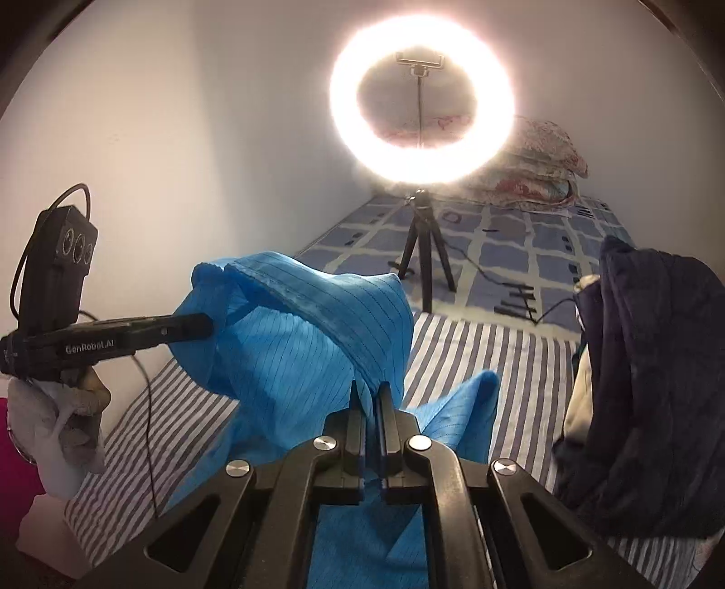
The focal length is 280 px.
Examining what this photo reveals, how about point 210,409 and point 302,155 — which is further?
point 302,155

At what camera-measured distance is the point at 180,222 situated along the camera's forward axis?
43.0cm

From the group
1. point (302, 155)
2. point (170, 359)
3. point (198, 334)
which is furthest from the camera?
point (302, 155)

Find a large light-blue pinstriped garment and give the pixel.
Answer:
(290, 344)

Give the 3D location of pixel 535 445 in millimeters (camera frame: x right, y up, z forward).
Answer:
(213, -161, 270)

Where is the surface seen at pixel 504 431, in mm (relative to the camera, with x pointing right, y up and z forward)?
(176, -145, 295)

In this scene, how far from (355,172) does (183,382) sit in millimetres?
803

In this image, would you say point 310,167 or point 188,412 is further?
point 310,167

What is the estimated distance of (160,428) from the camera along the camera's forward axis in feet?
1.149

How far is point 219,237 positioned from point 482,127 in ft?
1.743

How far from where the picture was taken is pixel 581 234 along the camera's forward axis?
65.2cm

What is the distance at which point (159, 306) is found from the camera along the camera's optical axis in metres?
0.432

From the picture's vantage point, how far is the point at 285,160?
23.87 inches

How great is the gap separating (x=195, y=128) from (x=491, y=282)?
666 millimetres

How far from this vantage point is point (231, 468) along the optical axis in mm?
62

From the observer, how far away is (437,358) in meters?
0.389

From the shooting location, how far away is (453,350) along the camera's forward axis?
15.47 inches

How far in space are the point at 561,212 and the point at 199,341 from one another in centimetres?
110.0
